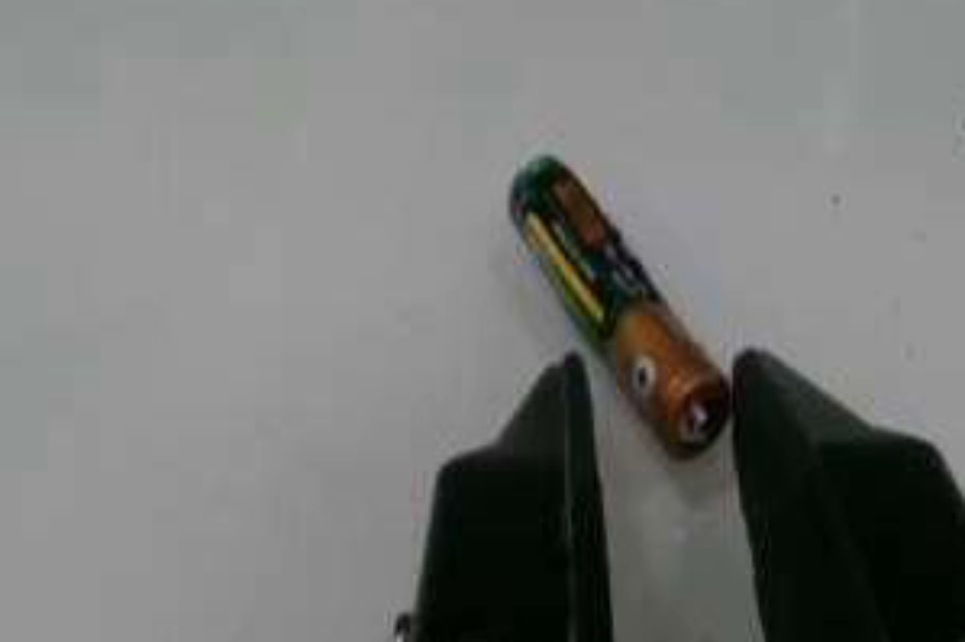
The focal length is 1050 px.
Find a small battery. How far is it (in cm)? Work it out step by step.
Location: (611, 298)
Opposite edges: (521, 173), (713, 437)
Size in pixels = √((713 - 521)² + (437 - 173)²) = 326 px
Real size ≈ 4.3 cm
Depth = focal length · real size / size in pixels = 1050 · 4.3 / 326 = 13.8 cm
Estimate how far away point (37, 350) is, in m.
0.151
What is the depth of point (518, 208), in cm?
14.9
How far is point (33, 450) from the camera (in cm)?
14.0
